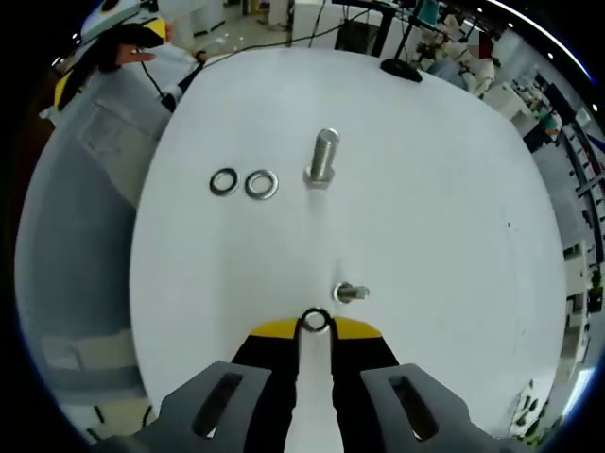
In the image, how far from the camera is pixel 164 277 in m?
0.162

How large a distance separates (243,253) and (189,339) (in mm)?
105

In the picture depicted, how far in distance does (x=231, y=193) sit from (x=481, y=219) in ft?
1.129

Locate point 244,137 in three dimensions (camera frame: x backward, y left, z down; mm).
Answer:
(-222, 81, -116)

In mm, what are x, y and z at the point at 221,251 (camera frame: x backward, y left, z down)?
(-178, 83, 20)

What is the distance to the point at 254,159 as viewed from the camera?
21.2 centimetres

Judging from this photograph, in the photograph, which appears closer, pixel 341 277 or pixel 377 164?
pixel 341 277

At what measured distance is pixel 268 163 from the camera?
21.1 cm

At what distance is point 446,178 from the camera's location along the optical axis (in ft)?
0.763

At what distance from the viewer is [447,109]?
0.303 m

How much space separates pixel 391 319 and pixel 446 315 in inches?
3.04

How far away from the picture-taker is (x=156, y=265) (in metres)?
0.165

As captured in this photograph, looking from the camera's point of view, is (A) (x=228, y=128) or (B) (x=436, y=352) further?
(A) (x=228, y=128)

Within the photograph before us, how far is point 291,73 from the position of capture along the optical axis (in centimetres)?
28.0

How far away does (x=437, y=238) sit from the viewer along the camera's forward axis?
20.2 centimetres

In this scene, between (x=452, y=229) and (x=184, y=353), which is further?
(x=452, y=229)

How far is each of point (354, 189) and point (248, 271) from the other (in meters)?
0.138

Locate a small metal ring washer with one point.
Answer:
[314, 320]
